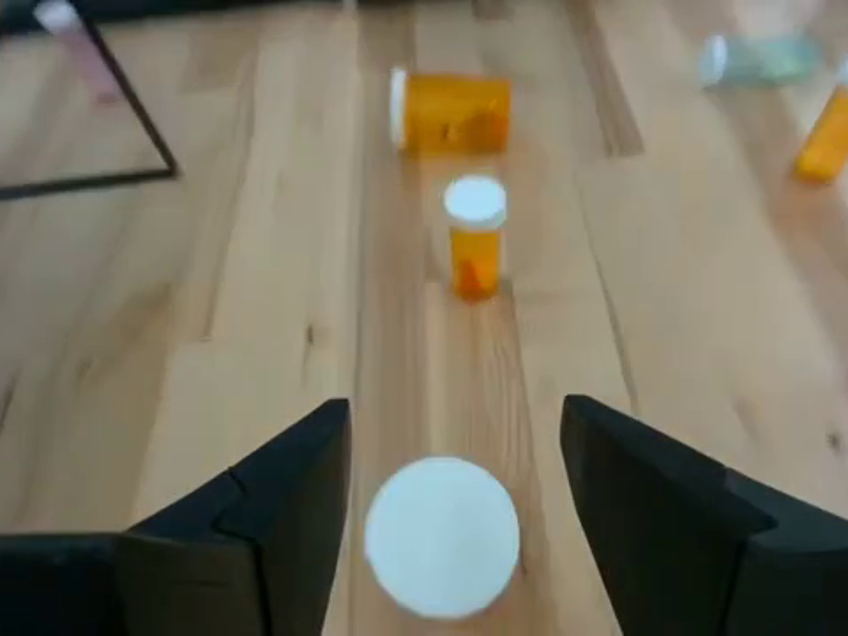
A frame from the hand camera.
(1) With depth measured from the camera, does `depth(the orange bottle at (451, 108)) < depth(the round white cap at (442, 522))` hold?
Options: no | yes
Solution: no
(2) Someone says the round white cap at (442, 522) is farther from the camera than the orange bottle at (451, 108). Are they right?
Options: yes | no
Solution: no
